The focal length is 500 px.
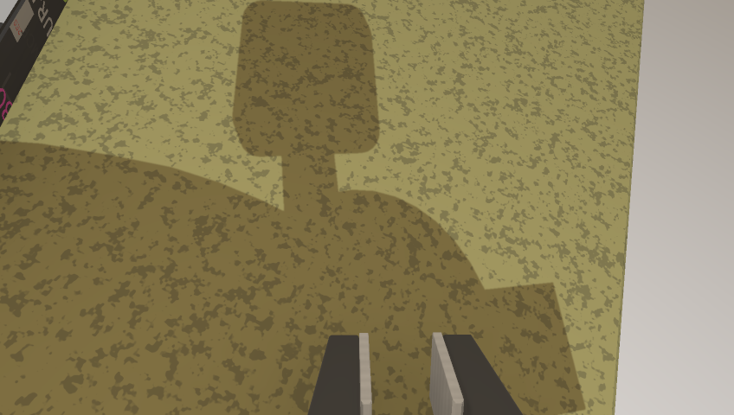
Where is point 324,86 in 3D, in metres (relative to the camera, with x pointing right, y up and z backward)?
(-0.014, 0.039, -0.161)

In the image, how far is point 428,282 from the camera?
13.1cm

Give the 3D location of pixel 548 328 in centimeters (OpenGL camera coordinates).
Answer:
(4.8, -3.2, -13.1)

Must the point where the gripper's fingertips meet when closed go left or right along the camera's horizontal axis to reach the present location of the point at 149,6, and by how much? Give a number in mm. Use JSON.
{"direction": "left", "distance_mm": 79}

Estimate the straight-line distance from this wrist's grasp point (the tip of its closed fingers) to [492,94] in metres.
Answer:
0.106

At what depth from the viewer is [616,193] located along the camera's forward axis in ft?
0.533

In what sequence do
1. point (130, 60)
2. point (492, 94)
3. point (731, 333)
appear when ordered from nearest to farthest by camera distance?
point (130, 60) → point (492, 94) → point (731, 333)

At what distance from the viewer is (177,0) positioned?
0.168m

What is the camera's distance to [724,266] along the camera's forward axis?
1088mm

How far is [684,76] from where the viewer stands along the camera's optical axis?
1.439 m

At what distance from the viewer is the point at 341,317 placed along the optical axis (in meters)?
0.121

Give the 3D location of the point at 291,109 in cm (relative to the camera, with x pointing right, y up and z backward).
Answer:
(-2.3, 3.0, -15.3)

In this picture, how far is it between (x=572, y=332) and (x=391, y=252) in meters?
0.053

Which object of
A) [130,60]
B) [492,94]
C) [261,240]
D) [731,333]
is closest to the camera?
[261,240]

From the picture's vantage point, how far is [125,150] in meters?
0.134

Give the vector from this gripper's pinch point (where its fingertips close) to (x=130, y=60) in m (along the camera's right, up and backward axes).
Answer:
(-0.079, 0.079, -0.041)

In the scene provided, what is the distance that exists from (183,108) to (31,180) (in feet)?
0.141

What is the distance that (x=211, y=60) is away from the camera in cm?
15.7

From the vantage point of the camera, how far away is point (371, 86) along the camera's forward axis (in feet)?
0.542

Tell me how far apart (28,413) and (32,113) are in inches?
3.09

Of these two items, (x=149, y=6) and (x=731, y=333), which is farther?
(x=731, y=333)

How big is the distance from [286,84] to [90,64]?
0.057 metres

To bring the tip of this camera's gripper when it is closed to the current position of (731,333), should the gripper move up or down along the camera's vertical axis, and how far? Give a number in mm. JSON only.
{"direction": "down", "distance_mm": 219}

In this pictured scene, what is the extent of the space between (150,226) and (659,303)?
1104mm

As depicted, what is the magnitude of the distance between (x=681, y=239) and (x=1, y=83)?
4.138 ft

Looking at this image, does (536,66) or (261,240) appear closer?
(261,240)

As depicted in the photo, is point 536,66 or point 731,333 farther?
point 731,333
